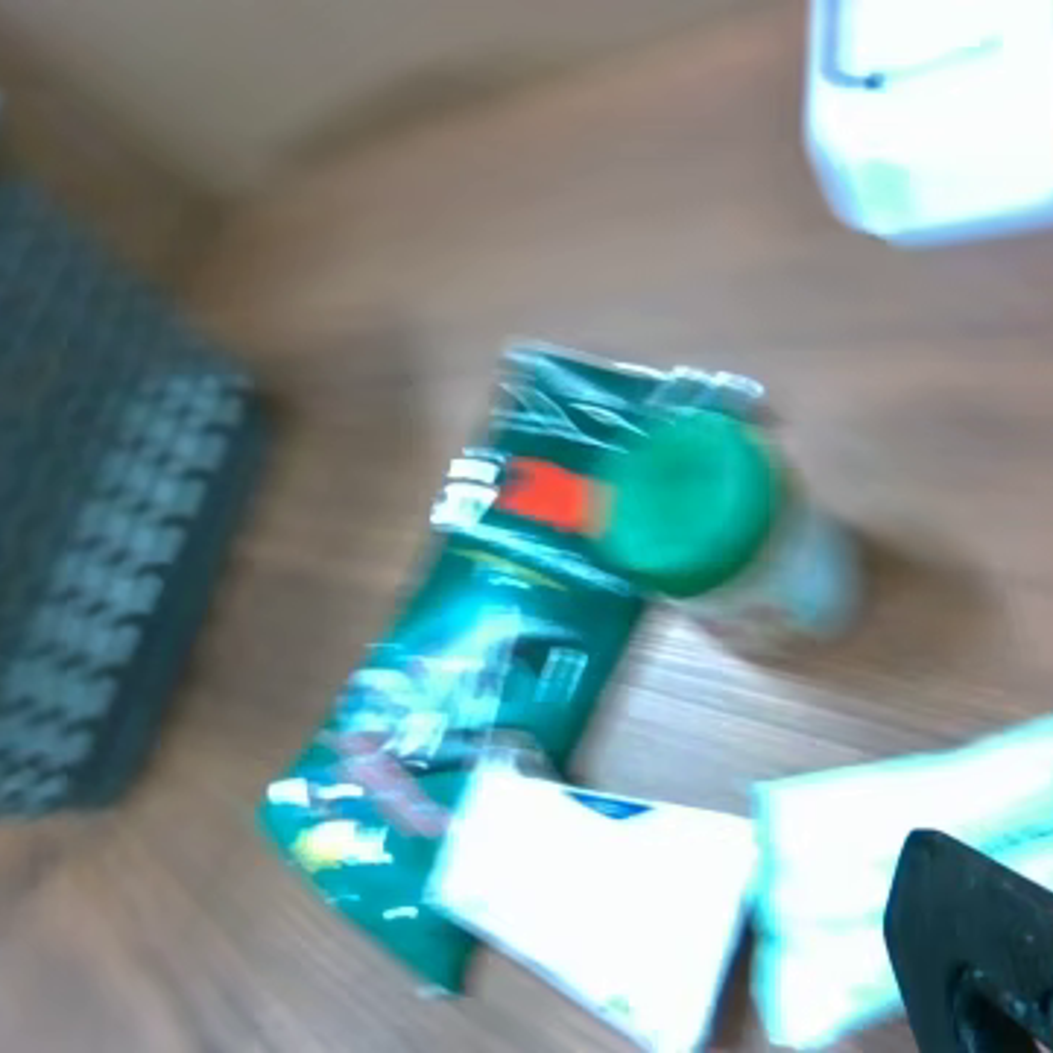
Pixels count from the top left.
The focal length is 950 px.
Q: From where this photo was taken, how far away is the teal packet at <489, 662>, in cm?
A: 43.2cm
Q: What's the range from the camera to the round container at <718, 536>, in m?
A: 0.310m
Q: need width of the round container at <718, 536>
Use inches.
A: 2.4in
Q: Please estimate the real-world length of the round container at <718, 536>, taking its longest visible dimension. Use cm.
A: 11.0cm
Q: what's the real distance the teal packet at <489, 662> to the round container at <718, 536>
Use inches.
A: 6.0in
